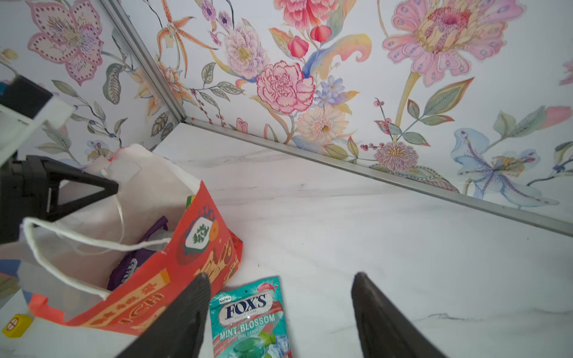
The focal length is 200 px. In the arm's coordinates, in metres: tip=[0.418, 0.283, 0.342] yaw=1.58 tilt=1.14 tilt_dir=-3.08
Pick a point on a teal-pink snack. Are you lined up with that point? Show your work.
Teal-pink snack: pixel (248, 316)
Spot straight below the gripper: (304, 328)
Offset right in the image ≈ -0.098 m
Offset up in the image ≈ 0.016 m
Image right, in the arm's axes = (cos(yaw), sin(yaw)) = (cos(1.58), sin(1.58)) = (-0.009, 1.000)
Image up, in the arm's axes = (-sin(yaw), cos(yaw)) = (-1.000, -0.009)
Move = offset right · image right + offset up · image up = -0.098 · (-0.009, 1.000) + 0.016 · (-1.000, -0.009) = (-0.015, -0.098) m
Goal = tip + move = (0.418, 0.283) + (-0.015, -0.098) = (0.403, 0.185) m
Length of the move = √((-0.015)² + (-0.098)²) = 0.099 m
Lined up (within 0.02 m)? 0.099 ≥ 0.02, so no
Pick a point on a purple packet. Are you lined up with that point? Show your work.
Purple packet: pixel (149, 236)
Spot straight below the gripper: (304, 328)
Offset right in the image ≈ -0.276 m
Offset up in the image ≈ 0.126 m
Image right, in the arm's axes = (cos(yaw), sin(yaw)) = (cos(1.58), sin(1.58)) = (-0.009, 1.000)
Image up, in the arm's axes = (-sin(yaw), cos(yaw)) = (-1.000, -0.009)
Move = offset right · image right + offset up · image up = -0.276 · (-0.009, 1.000) + 0.126 · (-1.000, -0.009) = (-0.124, -0.277) m
Goal = tip + move = (0.418, 0.283) + (-0.124, -0.277) = (0.294, 0.006) m
Length of the move = √((-0.124)² + (-0.277)²) = 0.303 m
Lined up (within 0.02 m)? 0.303 ≥ 0.02, so no
